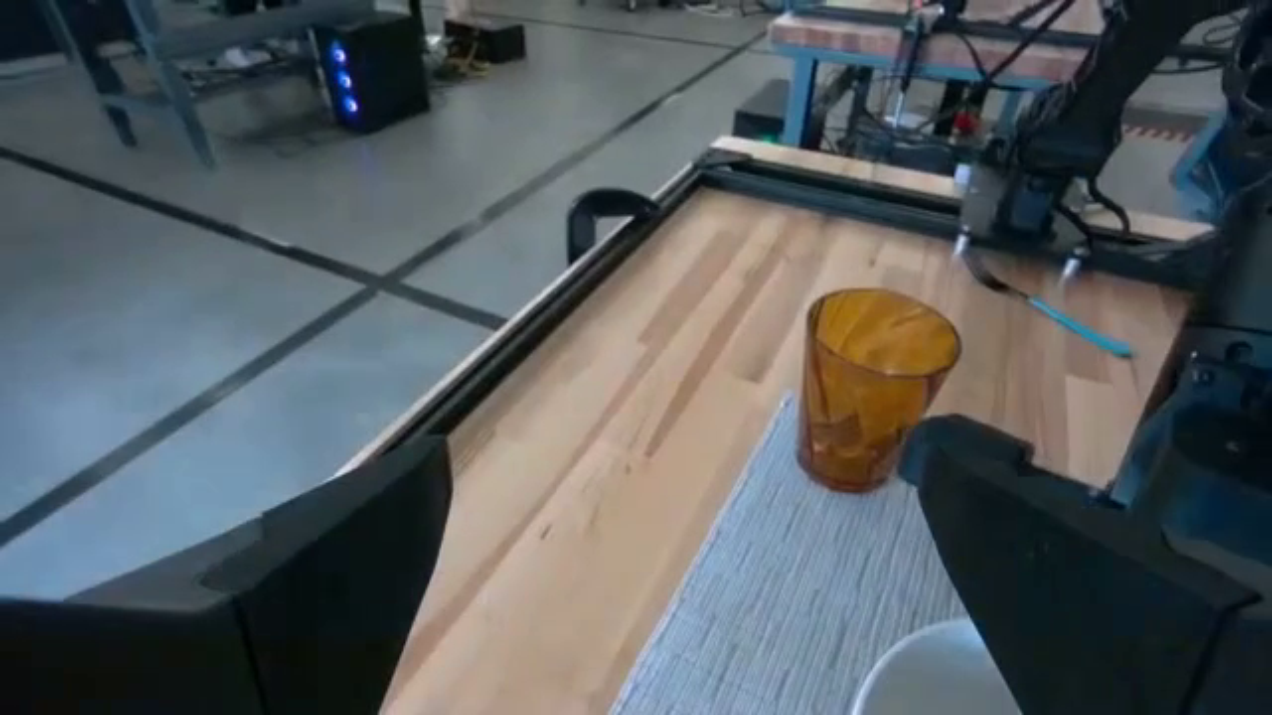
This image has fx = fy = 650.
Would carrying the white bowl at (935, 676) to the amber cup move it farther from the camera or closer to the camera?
farther
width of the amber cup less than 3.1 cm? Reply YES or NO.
NO
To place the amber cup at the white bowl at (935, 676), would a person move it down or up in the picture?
down
